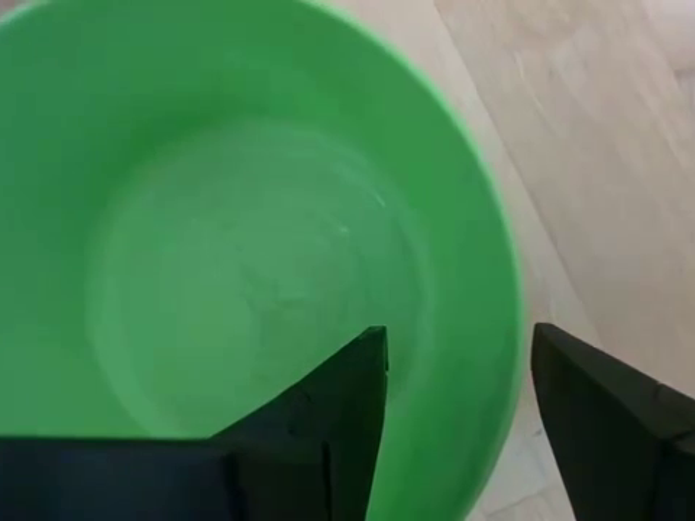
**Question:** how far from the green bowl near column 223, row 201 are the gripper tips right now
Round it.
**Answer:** approx. 0.08 m

